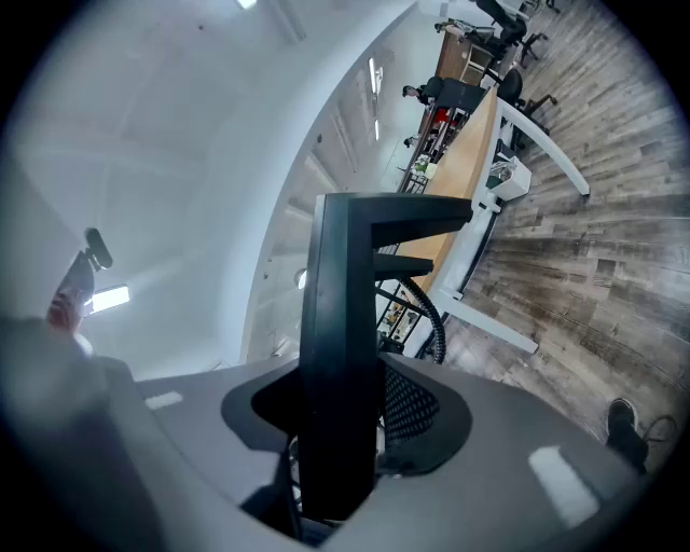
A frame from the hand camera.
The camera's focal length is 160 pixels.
Tell me: the surface at (222,353) or the telephone at (340,357), which is nearer the camera?
A: the telephone at (340,357)
B: the surface at (222,353)
A
Which is nearer to us in this shot, the surface at (263,229) or the surface at (332,246)?
A: the surface at (263,229)
B: the surface at (332,246)
B
Estimate the distance that separates the telephone at (340,357) and the surface at (258,181).
A: 4.71 meters
B: 2.25 meters
B
